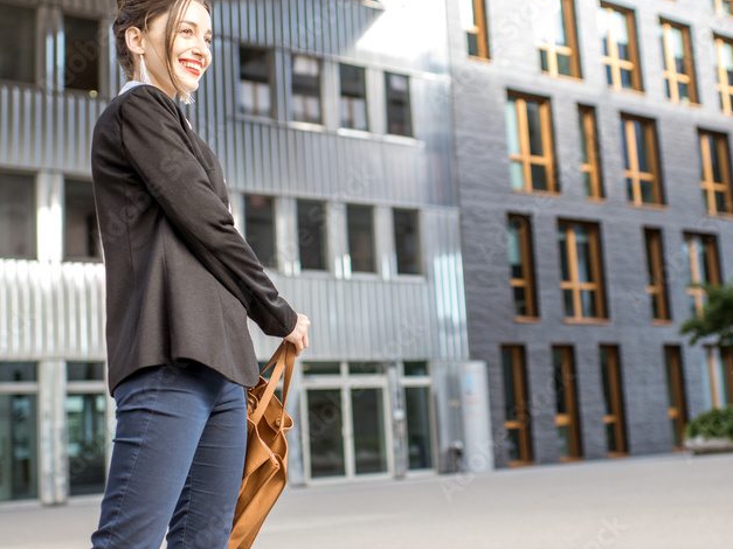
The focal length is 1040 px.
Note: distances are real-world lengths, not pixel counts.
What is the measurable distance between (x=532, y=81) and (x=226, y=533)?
2395cm

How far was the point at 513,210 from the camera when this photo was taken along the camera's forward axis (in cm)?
2426

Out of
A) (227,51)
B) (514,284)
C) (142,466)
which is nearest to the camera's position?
(142,466)

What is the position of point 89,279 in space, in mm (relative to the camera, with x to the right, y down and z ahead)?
(-4763, 84, 18246)

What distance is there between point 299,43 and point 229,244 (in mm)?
19746

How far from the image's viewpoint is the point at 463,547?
7060 mm

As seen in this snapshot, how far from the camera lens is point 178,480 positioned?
2.21 metres

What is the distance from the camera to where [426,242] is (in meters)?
22.5

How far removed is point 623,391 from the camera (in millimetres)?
25518

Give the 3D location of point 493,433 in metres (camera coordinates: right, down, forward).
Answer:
(2.80, 3.50, 23.00)

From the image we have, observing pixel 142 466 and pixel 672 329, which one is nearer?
pixel 142 466

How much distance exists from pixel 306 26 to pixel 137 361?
2016 cm

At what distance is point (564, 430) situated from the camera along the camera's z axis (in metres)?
24.7

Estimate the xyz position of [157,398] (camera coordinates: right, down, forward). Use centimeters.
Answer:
(-43, 26, 219)

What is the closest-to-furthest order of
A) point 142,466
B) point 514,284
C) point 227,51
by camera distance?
1. point 142,466
2. point 227,51
3. point 514,284

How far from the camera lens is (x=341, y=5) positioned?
22185 mm

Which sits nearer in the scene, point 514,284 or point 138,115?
point 138,115

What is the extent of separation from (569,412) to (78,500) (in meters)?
11.9

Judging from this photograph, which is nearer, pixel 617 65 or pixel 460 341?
pixel 460 341

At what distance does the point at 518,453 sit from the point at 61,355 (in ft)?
35.2

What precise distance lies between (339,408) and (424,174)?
18.1 feet

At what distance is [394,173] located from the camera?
22.3 m

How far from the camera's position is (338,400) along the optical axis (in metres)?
20.8
